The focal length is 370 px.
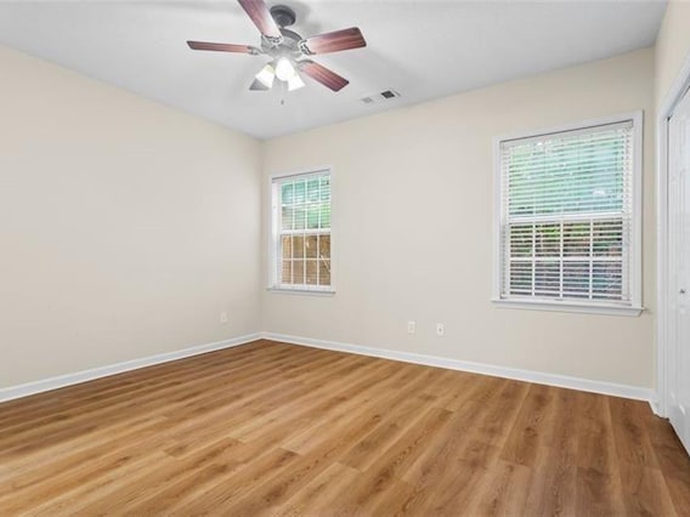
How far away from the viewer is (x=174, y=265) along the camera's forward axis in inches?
165

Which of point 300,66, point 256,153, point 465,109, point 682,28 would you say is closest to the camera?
point 682,28

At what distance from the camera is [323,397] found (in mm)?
3006

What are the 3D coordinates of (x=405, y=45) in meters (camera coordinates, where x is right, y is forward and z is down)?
(0.48, 2.91, -1.69)

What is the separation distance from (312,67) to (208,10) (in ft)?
2.55

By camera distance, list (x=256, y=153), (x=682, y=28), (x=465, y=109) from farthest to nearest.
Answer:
(x=256, y=153), (x=465, y=109), (x=682, y=28)

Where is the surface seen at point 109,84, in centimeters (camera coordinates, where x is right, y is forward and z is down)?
(-226, 358, -168)

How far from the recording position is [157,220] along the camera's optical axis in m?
4.01

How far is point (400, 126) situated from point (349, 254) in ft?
5.19

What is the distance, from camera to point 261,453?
2136 millimetres

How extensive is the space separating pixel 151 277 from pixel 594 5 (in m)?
4.45

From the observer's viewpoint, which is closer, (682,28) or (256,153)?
(682,28)

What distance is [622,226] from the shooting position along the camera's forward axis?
3002 mm

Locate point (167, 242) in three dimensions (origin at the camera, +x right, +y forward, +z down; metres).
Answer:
(-1.97, 4.11, -0.18)

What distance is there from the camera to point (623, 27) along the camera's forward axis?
2633mm

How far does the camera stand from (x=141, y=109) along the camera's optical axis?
12.6 ft

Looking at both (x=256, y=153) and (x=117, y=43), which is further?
(x=256, y=153)

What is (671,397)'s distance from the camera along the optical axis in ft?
7.88

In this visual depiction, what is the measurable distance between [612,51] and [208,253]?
447cm

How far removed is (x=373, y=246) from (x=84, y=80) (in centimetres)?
324

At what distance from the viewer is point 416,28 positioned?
2700 mm

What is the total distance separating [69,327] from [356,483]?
2.98m
